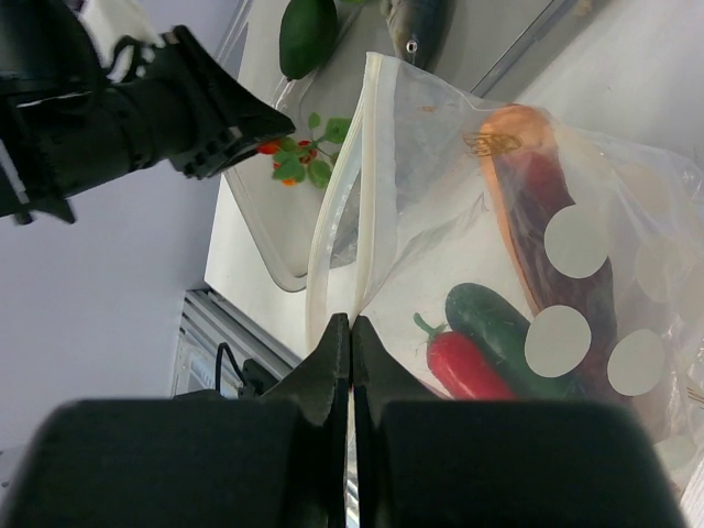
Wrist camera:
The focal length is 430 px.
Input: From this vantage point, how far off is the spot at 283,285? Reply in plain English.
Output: 42 centimeters or so.
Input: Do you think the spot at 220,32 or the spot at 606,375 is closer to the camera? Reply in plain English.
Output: The spot at 606,375 is nearer the lens.
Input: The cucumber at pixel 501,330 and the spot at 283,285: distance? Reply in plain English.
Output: Approximately 25 centimeters.
